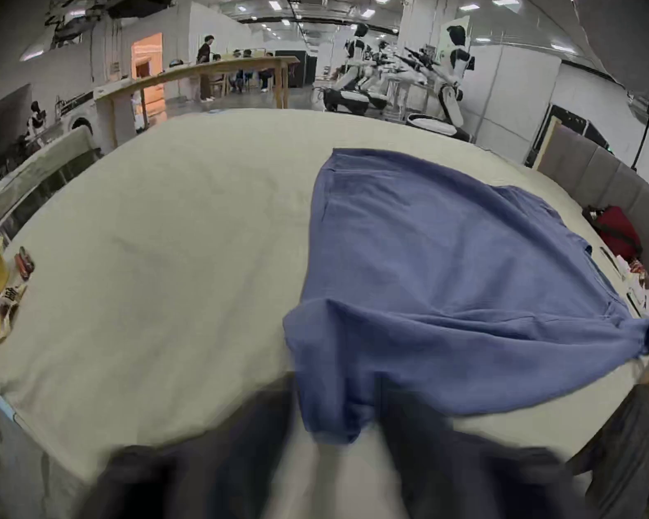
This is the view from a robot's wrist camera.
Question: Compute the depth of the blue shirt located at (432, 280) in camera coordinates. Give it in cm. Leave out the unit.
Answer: 20.9

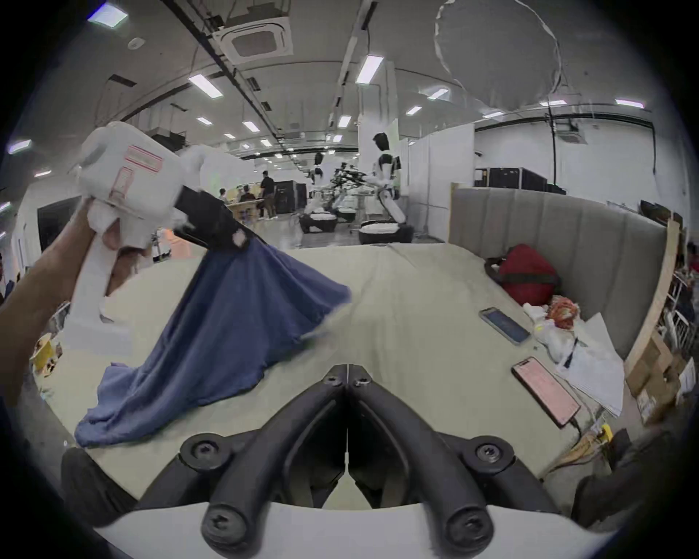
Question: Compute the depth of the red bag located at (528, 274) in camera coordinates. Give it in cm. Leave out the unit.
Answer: 47.4

